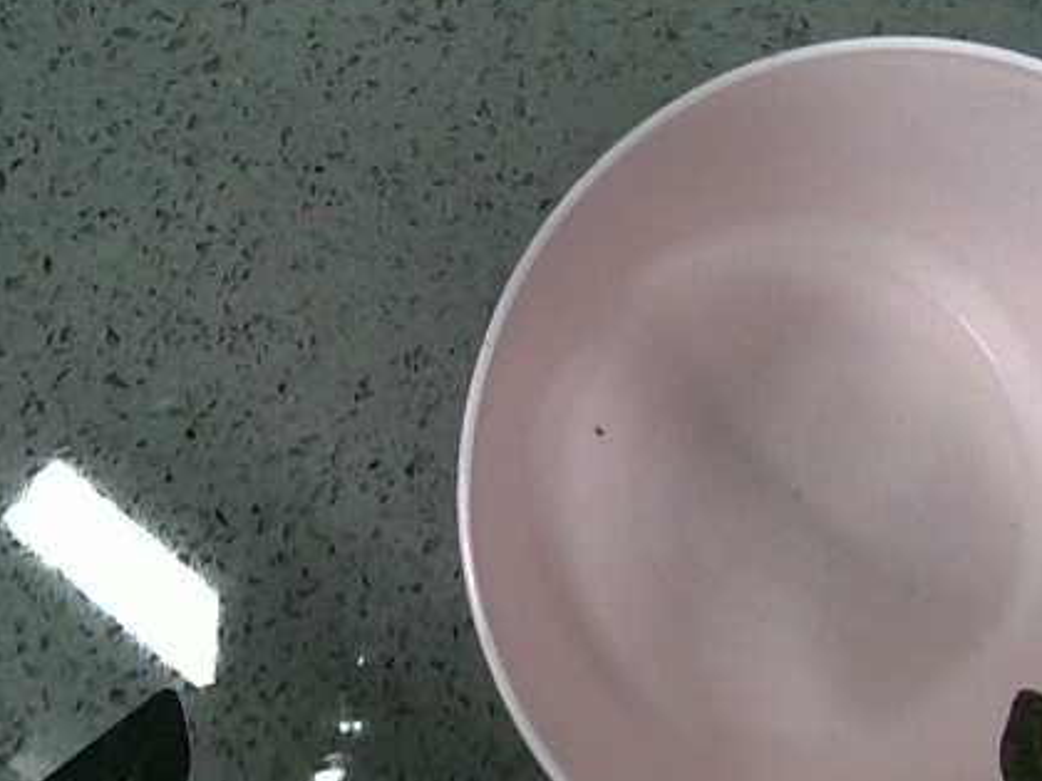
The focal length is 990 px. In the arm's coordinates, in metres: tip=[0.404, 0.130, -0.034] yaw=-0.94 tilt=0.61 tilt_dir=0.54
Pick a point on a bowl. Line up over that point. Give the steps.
Bowl: pixel (877, 410)
Where the gripper would land: (544, 690)
Offset right in the image ≈ 0.065 m
Offset up in the image ≈ 0.044 m
Image right, in the arm's axes = (cos(yaw), sin(yaw)) = (cos(-0.94), sin(-0.94)) = (0.590, -0.808)
Image up, in the arm's axes = (-sin(yaw), cos(yaw)) = (0.808, 0.590)
Move = offset right * image right + offset up * image up = 0.065 * (0.590, -0.808) + 0.044 * (0.808, 0.590) = (0.074, -0.027) m
Target = tip + move = (0.404, 0.130) + (0.074, -0.027) = (0.478, 0.103) m
Distance to move = sqrt(0.074^2 + (-0.027)^2) = 0.079 m
Lined up to begin with (within 0.02 m)? 0.079 >= 0.02, so no
